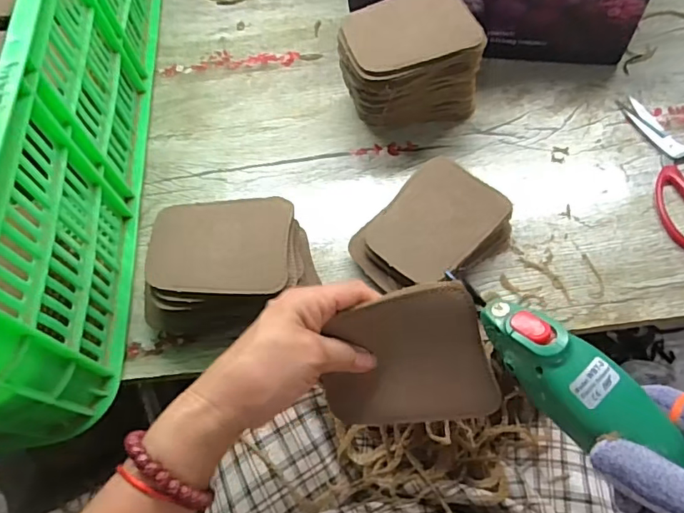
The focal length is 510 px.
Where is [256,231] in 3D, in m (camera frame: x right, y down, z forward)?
(-0.071, -0.021, 0.440)

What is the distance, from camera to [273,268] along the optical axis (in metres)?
0.42

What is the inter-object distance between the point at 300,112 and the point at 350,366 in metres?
0.34

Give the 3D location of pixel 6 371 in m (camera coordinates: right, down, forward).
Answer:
(-0.208, 0.072, 0.339)

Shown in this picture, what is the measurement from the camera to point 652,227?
459 mm

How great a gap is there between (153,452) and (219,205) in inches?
8.97

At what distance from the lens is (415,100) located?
1.667 feet

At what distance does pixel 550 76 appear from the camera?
0.56 metres

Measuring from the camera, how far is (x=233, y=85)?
24.21 inches

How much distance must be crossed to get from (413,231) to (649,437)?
9.88 inches

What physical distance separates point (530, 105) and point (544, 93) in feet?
0.09

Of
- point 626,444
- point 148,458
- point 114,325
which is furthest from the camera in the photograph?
point 114,325

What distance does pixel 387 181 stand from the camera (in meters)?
0.52

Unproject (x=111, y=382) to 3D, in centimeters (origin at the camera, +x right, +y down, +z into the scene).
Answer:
(-19.1, 10.5, 44.6)

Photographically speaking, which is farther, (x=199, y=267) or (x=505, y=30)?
(x=505, y=30)

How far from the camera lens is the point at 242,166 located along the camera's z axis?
555 millimetres

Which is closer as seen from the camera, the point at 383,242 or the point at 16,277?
the point at 16,277

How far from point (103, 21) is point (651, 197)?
561 mm

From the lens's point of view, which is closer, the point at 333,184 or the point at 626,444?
the point at 626,444

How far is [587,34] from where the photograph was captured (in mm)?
529

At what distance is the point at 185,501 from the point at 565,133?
1.565 ft

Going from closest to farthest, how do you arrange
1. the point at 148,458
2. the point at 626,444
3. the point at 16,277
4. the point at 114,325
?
the point at 626,444 → the point at 148,458 → the point at 16,277 → the point at 114,325

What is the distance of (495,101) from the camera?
0.56m
